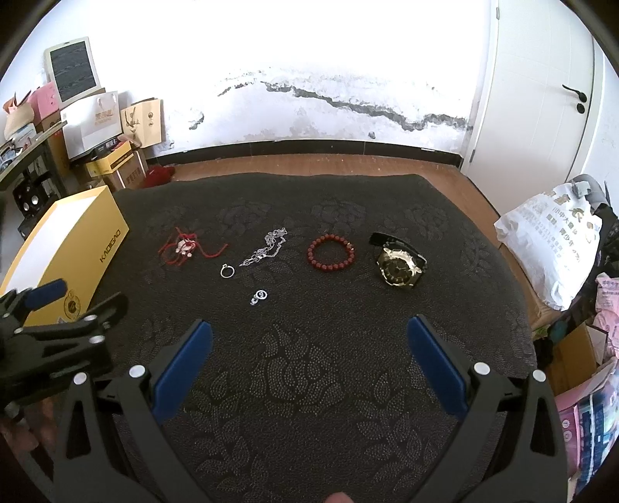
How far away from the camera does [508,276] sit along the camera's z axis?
0.298m

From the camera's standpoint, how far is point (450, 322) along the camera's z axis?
253 millimetres

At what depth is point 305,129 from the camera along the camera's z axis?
57.35 inches

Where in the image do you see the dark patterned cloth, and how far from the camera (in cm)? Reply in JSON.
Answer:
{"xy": [309, 367], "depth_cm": 22.5}

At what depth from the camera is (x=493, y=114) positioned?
101.6cm

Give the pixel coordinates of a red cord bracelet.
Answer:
(185, 247)

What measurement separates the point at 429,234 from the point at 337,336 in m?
0.237

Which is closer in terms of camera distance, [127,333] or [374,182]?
[127,333]

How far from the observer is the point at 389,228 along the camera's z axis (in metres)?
0.370

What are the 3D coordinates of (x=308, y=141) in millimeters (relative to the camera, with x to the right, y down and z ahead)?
(-19, -771, 1513)

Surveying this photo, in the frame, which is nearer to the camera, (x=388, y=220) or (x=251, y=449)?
(x=251, y=449)

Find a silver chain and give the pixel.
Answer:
(271, 247)

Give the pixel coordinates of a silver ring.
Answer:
(226,271)

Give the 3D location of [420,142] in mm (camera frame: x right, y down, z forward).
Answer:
(803, -820, 1479)

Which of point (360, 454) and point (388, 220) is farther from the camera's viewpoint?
point (388, 220)

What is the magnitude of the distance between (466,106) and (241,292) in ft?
6.273

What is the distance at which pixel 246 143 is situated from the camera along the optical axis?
4.943ft

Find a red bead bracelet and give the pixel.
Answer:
[331,252]

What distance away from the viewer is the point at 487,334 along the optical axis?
0.774 feet

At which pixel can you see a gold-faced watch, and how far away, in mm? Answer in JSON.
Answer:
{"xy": [398, 263], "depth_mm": 274}

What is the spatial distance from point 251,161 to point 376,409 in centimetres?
160.5

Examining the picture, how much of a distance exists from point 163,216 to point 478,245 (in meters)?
0.594

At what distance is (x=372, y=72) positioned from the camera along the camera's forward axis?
114.7cm
